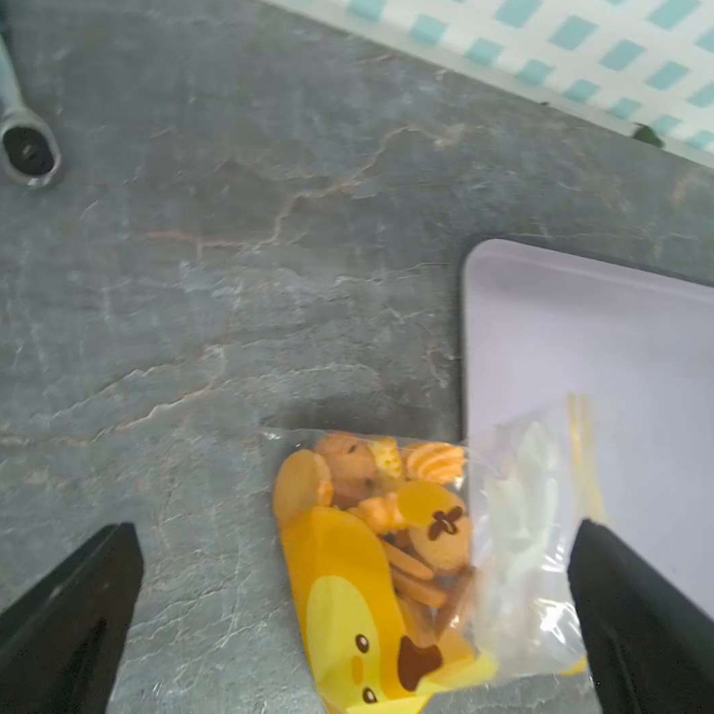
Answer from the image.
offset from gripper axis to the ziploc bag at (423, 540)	right: 0.037 m, then down: 0.115 m
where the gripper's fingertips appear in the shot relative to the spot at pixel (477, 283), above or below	below
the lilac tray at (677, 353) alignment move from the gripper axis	right: 0.294 m, then down: 0.140 m
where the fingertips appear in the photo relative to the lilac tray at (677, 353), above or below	below
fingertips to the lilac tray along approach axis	0.279 m
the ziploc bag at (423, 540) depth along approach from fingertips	0.088 m
